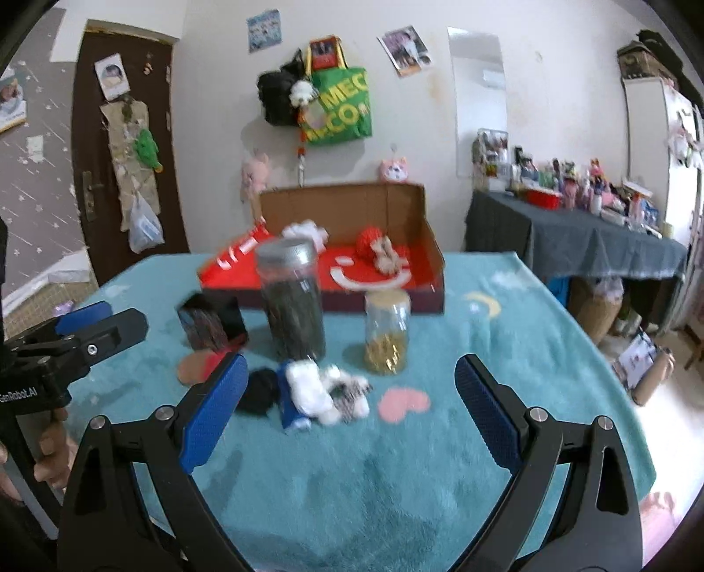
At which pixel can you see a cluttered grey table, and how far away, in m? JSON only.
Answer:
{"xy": [572, 232], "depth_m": 0.656}

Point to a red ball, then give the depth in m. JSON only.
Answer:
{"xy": [367, 240], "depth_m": 0.497}

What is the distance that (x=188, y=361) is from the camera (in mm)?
247

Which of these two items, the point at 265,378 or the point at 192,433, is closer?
the point at 192,433

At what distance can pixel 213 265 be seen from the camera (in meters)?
0.403

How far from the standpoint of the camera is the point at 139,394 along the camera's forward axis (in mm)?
216

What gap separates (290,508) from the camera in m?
0.135

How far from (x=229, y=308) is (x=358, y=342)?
15.0 centimetres

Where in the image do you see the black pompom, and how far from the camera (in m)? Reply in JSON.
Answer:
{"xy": [260, 389], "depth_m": 0.210}

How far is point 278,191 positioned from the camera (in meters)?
0.551

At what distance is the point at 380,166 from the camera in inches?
50.85

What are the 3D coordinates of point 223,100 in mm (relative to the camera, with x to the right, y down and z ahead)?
(-745, -1070, 1224)

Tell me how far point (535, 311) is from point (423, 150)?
115.5 cm

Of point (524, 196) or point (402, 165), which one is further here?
point (402, 165)

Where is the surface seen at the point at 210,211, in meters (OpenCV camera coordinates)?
(-0.894, -0.446, 1.557)

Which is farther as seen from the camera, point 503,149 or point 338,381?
point 503,149

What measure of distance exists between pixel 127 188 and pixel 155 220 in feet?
0.858

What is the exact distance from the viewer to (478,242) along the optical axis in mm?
1206

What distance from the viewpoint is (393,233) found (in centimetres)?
55.7

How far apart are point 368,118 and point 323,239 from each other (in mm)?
863
